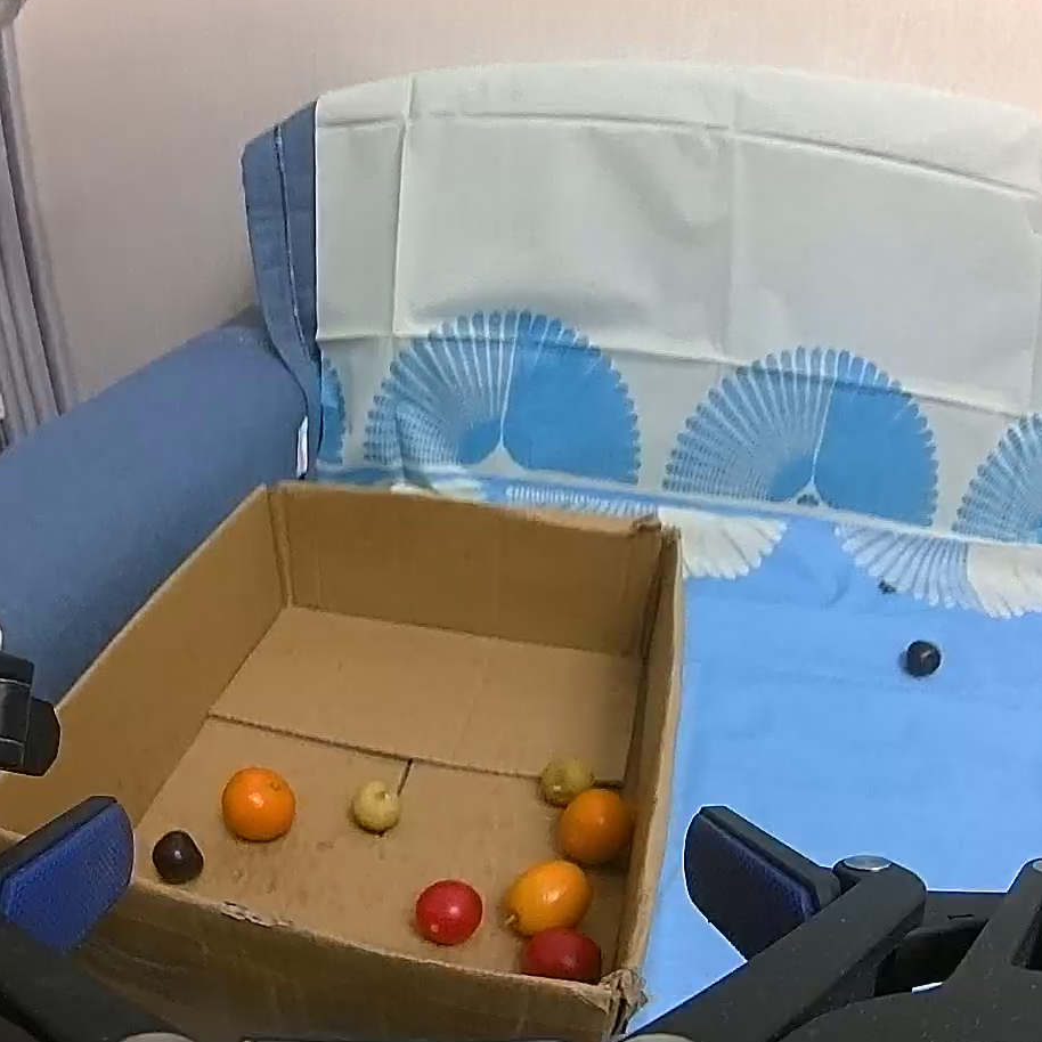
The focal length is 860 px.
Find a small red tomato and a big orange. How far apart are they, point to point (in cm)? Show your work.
Small red tomato: pixel (447, 913), depth ≈ 37.1 cm
Big orange: pixel (257, 800), depth ≈ 43.0 cm
Difference in the image plane ≈ 10.4 cm
Depth difference = 43.0 - 37.1 = 5.9 cm
Distance = √(difference in the image plane² + depth difference²) = √(10.4² + 5.9²) = 12.0 cm
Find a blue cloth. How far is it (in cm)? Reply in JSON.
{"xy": [79, 518], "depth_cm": 52.7}
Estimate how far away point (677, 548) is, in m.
0.49
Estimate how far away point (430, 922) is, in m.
0.37
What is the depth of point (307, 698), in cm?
53.9
